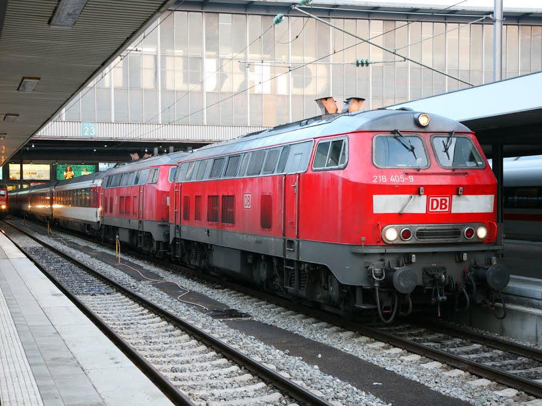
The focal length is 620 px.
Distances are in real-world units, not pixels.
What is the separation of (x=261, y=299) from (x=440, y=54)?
4240cm

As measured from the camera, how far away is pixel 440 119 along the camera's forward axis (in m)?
10.7

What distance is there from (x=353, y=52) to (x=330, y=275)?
4284cm

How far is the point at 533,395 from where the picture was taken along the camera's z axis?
734cm

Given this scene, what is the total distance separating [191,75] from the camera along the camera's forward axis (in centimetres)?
4781

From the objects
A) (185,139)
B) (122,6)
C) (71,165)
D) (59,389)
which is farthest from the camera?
(71,165)

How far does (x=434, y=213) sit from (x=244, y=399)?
4.54 m

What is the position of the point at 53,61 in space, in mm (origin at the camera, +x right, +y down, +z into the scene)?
(-4233, -2752, 12115)

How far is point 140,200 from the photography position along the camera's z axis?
23330 millimetres

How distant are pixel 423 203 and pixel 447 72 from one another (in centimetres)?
4363

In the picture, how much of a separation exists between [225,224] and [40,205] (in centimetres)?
4166

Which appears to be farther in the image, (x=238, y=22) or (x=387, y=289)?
(x=238, y=22)

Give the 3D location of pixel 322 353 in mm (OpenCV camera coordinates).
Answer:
(778, 2272, 9396)

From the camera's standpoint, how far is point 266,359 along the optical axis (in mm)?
8851

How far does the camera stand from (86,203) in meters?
33.4

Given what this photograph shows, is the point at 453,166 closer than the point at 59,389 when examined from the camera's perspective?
No

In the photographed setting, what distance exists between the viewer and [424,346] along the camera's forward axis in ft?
30.1

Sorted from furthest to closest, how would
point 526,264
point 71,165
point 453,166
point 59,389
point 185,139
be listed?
1. point 71,165
2. point 185,139
3. point 526,264
4. point 453,166
5. point 59,389

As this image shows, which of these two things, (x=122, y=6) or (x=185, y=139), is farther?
(x=185, y=139)

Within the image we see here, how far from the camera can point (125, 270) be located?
1986 centimetres

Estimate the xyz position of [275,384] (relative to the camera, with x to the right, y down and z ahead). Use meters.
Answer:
(0.05, 2.22, 7.65)

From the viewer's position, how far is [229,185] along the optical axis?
14.7 meters

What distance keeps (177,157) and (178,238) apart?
3526mm
